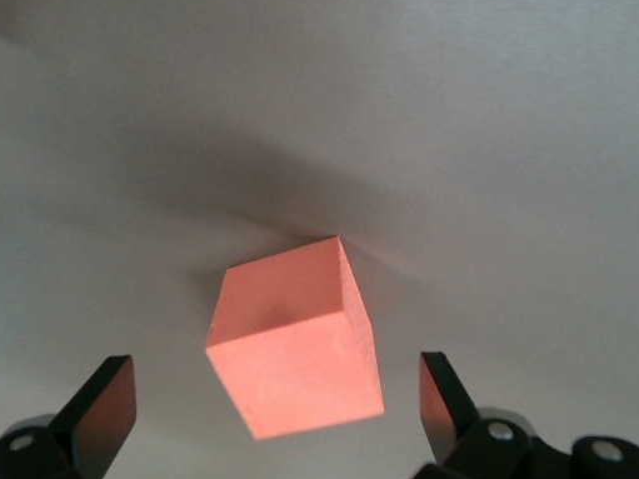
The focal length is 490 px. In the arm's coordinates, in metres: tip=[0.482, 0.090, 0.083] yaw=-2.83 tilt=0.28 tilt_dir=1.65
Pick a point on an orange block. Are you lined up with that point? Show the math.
Orange block: at (295, 344)
Going straight down, the gripper lands at: (296, 238)
Error right in the image: about 0.004 m
Error up in the image: about -0.017 m
Image right, in the arm's axes = (cos(yaw), sin(yaw)) = (cos(-2.83), sin(-2.83)) = (-0.952, -0.307)
Image up, in the arm's axes = (-sin(yaw), cos(yaw)) = (0.307, -0.952)
Move = error right * image right + error up * image up = 0.004 * (-0.952, -0.307) + (-0.017) * (0.307, -0.952) = (-0.009, 0.015) m
New position = tip + move = (0.482, 0.090) + (-0.009, 0.015) = (0.473, 0.105) m
Distance to move = sqrt((-0.009)^2 + 0.015^2) = 0.017 m
Lined up (within 0.02 m)? 0.017 < 0.02, so yes
